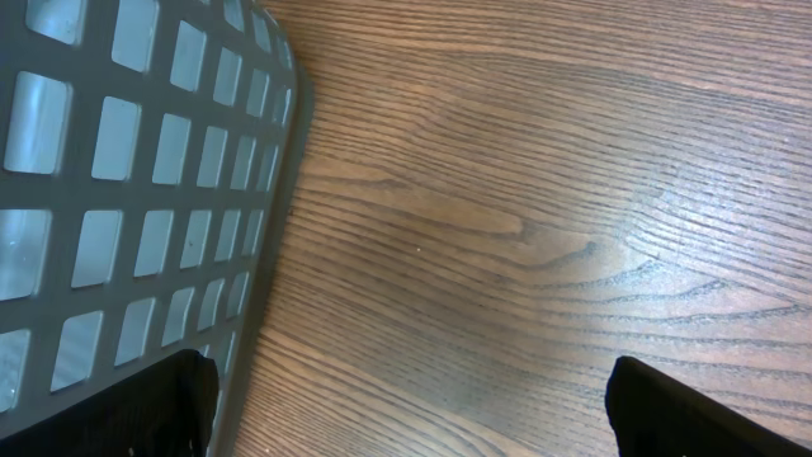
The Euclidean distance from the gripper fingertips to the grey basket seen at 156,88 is 5 in.
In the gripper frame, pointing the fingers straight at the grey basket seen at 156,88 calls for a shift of 3 in to the left and 2 in up.
